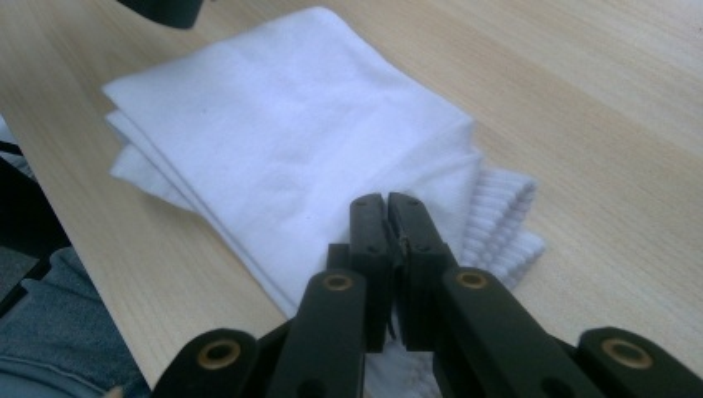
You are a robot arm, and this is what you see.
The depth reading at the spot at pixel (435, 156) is 10.1 cm.
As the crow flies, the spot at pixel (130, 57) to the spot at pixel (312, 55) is 12.5 cm.
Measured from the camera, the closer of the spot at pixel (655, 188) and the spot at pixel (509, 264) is the spot at pixel (509, 264).
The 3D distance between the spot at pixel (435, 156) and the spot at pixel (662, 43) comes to 10.9 cm.
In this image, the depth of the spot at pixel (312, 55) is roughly 13.3 cm.
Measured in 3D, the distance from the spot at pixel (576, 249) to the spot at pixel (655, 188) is 3.4 cm.
